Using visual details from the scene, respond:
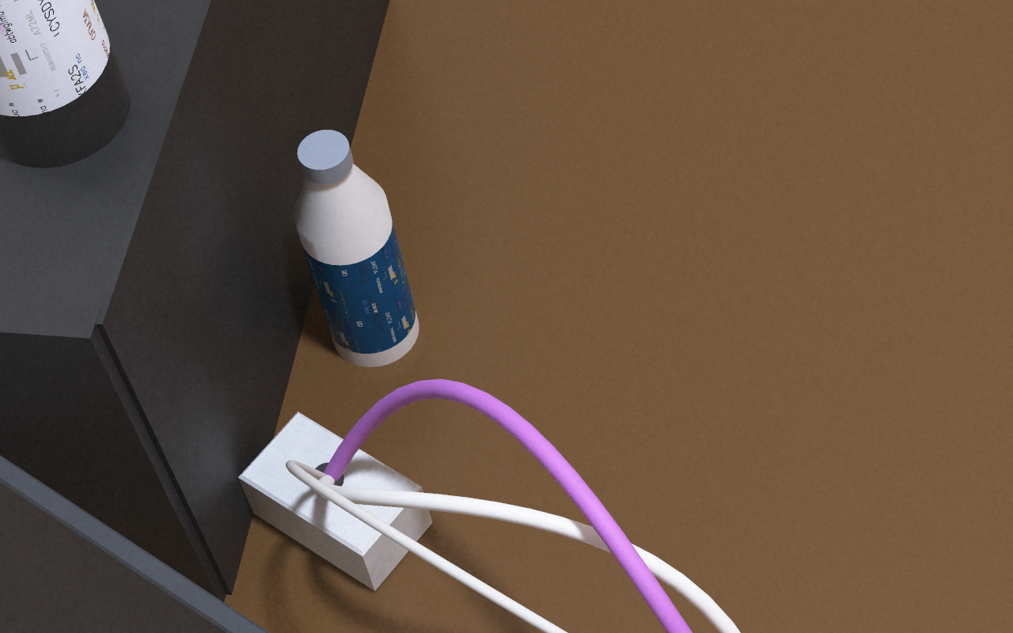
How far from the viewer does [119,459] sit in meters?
1.051

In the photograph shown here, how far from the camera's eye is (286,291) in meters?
1.253

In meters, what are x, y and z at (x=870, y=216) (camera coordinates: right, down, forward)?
(0.235, -0.065, 1.293)

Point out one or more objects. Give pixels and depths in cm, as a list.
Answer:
- bottle (353,254): 117.6 cm

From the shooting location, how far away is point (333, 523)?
45.33 inches

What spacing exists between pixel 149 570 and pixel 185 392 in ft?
1.354

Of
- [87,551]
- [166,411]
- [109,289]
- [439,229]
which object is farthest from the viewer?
[439,229]

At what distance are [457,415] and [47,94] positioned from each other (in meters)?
0.364

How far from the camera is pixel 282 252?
124.0 cm

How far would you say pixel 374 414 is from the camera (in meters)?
1.104

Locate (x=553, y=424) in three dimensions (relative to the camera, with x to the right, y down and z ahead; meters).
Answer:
(0.029, 0.066, 1.228)

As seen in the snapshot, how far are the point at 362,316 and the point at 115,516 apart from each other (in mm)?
206

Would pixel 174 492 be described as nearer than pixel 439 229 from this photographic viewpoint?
Yes

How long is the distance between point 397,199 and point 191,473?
1.028 feet

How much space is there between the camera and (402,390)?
1.075 metres

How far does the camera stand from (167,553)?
1.132m

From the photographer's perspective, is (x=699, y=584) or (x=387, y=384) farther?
(x=387, y=384)

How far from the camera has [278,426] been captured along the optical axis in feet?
4.103
